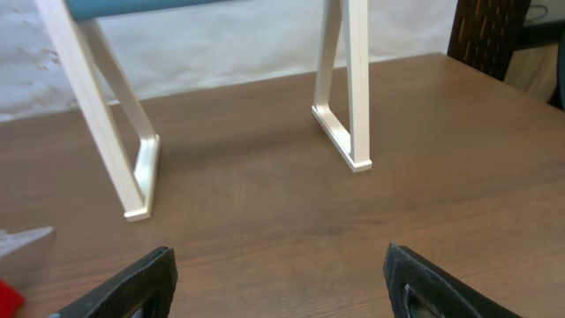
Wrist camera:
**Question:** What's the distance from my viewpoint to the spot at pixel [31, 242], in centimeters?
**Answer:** 32.9 cm

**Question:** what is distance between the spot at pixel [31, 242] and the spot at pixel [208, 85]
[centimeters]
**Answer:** 40.3 cm

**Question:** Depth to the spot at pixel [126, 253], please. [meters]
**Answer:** 0.310 m

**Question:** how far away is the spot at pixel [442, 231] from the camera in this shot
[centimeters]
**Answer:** 30.2 cm

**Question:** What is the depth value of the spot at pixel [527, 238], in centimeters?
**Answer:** 28.9 cm

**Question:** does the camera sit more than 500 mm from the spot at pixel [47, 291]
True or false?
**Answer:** False

